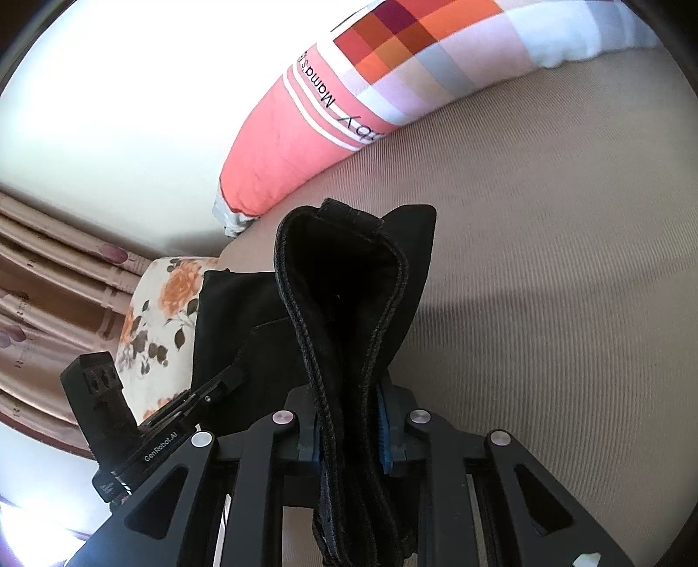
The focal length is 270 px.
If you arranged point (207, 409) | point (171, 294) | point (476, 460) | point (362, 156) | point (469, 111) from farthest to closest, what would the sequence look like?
1. point (171, 294)
2. point (362, 156)
3. point (469, 111)
4. point (207, 409)
5. point (476, 460)

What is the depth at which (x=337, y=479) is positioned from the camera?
70 millimetres

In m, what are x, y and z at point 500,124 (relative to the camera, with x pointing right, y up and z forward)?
(0.150, 0.168, 0.191)

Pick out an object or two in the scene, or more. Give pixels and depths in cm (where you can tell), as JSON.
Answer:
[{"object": "pillow", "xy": [349, 114], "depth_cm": 26.3}, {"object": "pants", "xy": [345, 297]}]

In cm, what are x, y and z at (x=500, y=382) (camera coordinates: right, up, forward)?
(9.8, -5.5, 14.6)

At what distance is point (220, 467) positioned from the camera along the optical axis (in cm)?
6.0

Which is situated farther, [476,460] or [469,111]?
[469,111]

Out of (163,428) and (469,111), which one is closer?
(163,428)

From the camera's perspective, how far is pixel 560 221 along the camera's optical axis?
14.0 cm

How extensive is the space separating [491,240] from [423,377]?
11.4 cm

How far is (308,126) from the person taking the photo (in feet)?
0.969

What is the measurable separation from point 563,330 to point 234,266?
0.603m

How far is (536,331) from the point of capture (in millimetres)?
138

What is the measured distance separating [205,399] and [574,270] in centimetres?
28.2

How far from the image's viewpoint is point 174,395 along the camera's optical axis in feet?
1.831

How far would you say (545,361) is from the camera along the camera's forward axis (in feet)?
0.420

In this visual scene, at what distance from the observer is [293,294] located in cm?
8.8

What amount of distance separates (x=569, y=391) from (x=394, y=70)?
310mm
